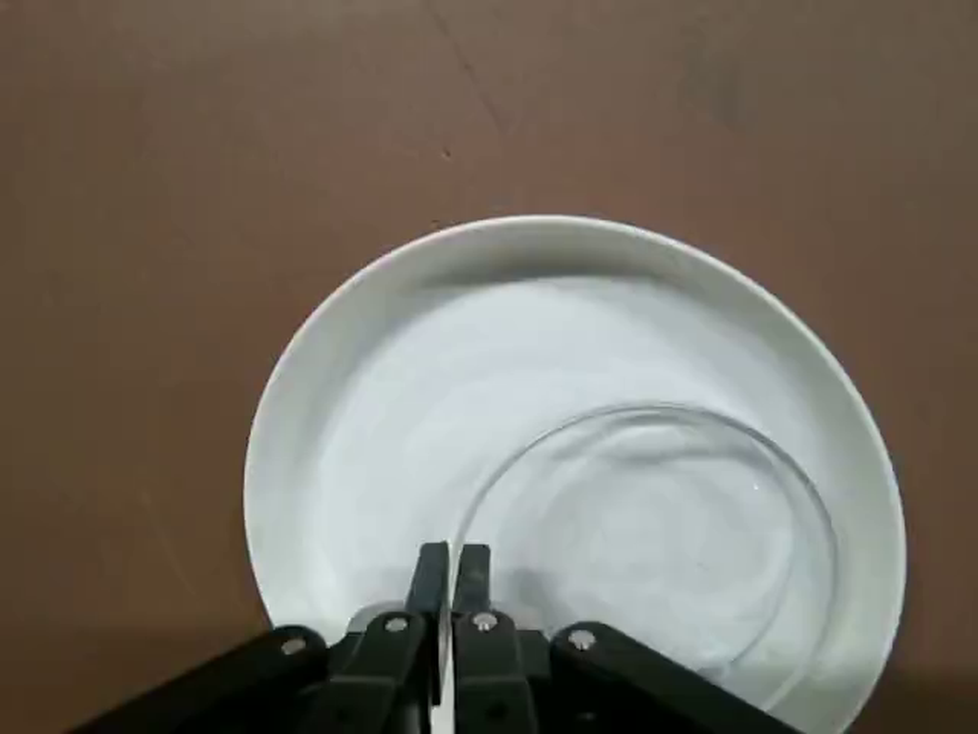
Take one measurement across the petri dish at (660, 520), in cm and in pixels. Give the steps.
Real span ≈ 10.2 cm
Edges: (491, 475), (835, 593)
Apparent span = √((835 − 491)² + (593 − 475)²) = 364 px
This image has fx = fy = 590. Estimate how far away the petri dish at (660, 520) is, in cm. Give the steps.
Depth = focal length × real span ÷ apparent span = 590 × 10.2 ÷ 364 = 16.5 cm
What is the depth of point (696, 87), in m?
0.154
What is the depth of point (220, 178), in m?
0.190
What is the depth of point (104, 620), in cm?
23.8
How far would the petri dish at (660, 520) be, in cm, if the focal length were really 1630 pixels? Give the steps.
Depth = focal length × real span ÷ apparent span = 1630 × 10.2 ÷ 364 = 45.7 cm
